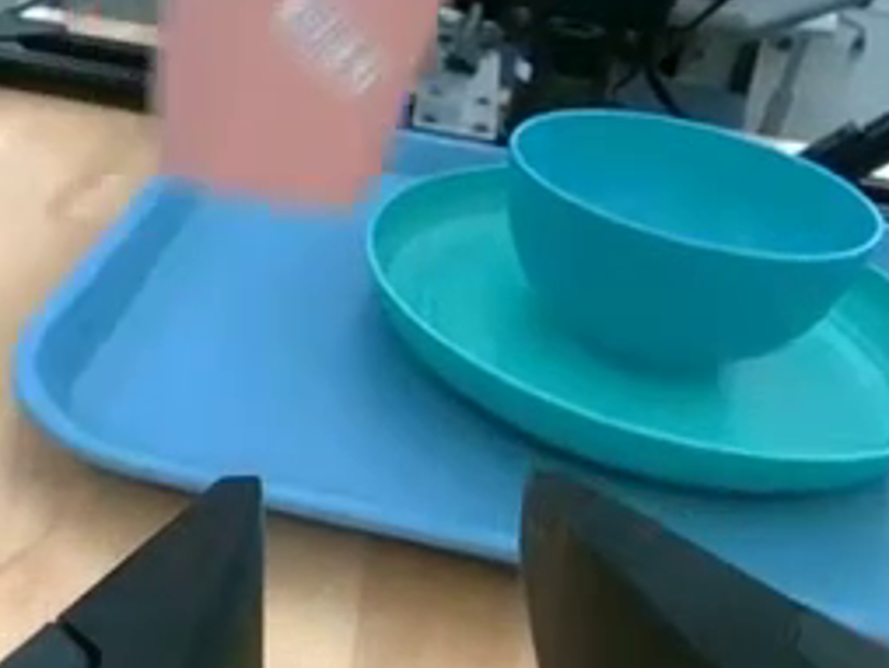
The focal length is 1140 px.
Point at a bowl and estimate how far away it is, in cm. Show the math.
Pixel: (656, 278)
Endpoints: (511, 209), (849, 284)
Size in pixels = √((849 - 511)² + (284 - 209)²) = 346 px
True size ≈ 13.1 cm
Distance from the camera = focal length · true size / size in pixels = 1140 · 13.1 / 346 = 43.2 cm
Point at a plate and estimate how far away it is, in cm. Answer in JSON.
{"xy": [803, 421], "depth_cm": 45.8}
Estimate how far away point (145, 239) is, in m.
0.52
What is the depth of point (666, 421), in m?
0.45
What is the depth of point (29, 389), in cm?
39.6
